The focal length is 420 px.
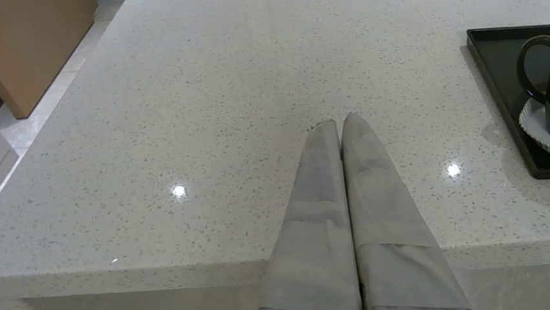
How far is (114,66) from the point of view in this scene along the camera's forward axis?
62.0 centimetres

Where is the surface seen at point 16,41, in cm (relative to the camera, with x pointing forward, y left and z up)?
(217.8, 128.9, 56.6)

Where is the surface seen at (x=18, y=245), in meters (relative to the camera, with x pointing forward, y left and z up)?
(0.400, 0.236, -0.084)

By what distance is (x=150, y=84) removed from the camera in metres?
0.57

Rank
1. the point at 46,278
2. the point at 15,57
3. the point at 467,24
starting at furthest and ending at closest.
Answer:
the point at 15,57 → the point at 467,24 → the point at 46,278

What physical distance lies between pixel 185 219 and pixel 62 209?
131 mm

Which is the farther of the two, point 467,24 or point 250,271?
point 467,24

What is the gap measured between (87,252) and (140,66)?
0.30 m

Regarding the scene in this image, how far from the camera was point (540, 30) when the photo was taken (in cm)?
53.0

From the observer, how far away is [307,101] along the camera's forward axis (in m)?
0.50

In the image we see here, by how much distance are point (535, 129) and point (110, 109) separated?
1.573ft

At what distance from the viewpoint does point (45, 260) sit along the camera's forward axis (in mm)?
385

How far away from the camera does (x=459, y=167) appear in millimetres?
393

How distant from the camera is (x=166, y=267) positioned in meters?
0.37

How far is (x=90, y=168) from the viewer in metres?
0.47

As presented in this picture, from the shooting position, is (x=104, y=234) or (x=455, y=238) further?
(x=104, y=234)

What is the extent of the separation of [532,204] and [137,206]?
36.5 centimetres

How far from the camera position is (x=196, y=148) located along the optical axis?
1.546ft

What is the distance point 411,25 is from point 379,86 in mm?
149

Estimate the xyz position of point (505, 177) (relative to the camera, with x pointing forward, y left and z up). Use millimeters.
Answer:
(376, -211, -21)

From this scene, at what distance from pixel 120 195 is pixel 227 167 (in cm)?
11.0

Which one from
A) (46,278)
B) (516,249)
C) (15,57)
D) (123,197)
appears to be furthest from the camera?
(15,57)

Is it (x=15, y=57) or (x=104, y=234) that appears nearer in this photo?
(x=104, y=234)
